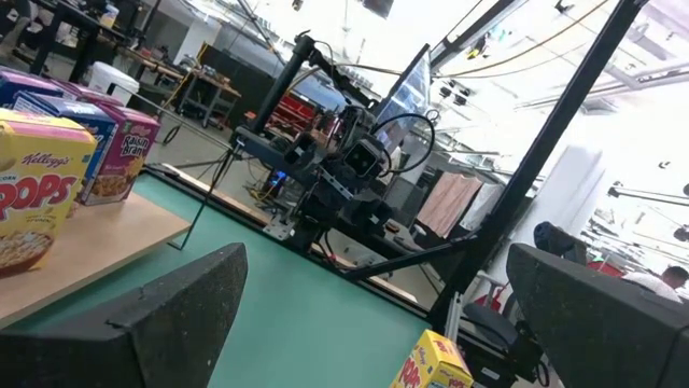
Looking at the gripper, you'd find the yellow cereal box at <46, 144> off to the left in this shot.
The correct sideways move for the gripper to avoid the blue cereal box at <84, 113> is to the right.
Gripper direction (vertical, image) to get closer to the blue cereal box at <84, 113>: up.
